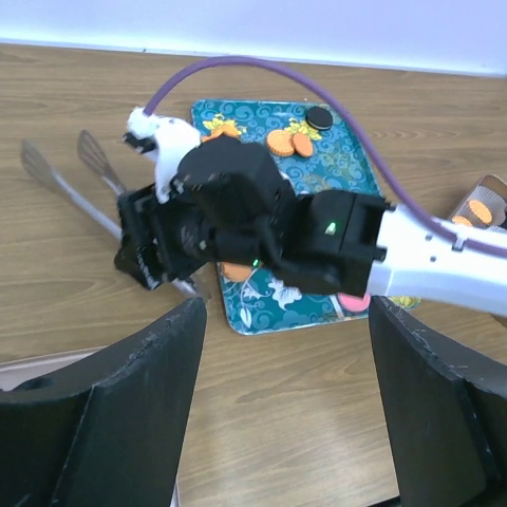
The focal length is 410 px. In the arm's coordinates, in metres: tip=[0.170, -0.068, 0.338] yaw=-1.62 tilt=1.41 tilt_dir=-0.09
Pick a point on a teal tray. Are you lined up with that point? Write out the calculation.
Teal tray: pixel (260, 305)
Going straight down, the gripper lands at: (211, 428)
Offset right in the picture: about 0.047 m
Offset up in the picture: about 0.140 m
Picture right, in the arm's axes = (cos(yaw), sin(yaw)) = (cos(-1.62), sin(-1.62)) = (-0.049, -0.999)
Picture up, in the arm's axes = (-sin(yaw), cos(yaw)) = (0.999, -0.049)
Move = offset right * picture right + offset up * picture up = 0.047 * (-0.049, -0.999) + 0.140 * (0.999, -0.049) = (0.138, -0.054) m
Target = tip + move = (0.170, -0.068) + (0.138, -0.054) = (0.308, -0.122) m
Length of the move = sqrt(0.138^2 + (-0.054)^2) = 0.148 m
Lined up (within 0.02 m)? 0.148 >= 0.02, so no
